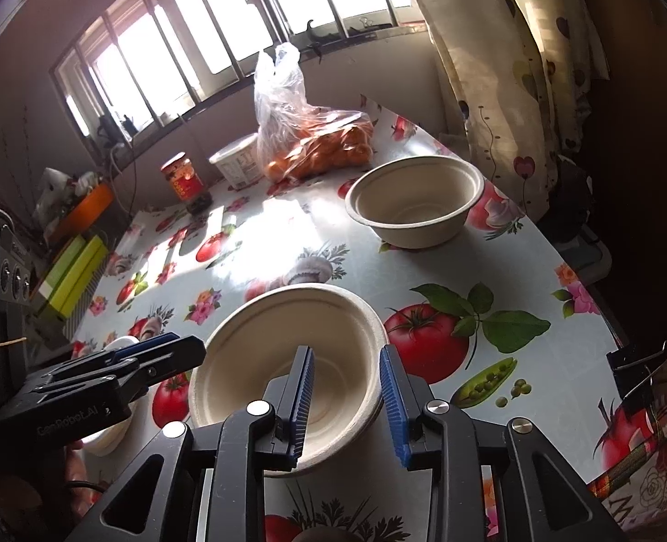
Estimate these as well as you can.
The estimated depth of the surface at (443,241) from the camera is 25.1 cm.
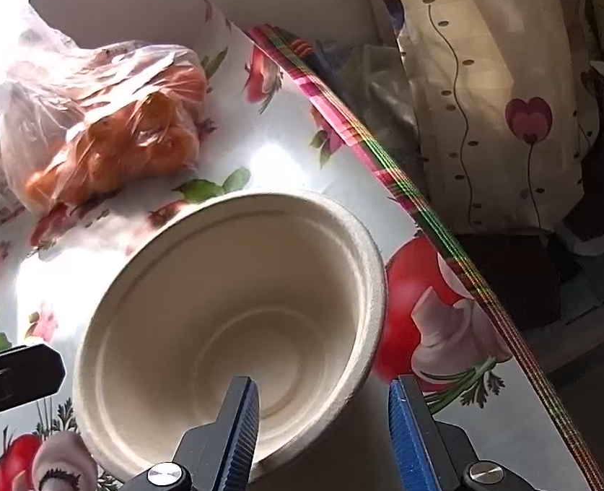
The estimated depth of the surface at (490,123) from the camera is 35.1 cm.
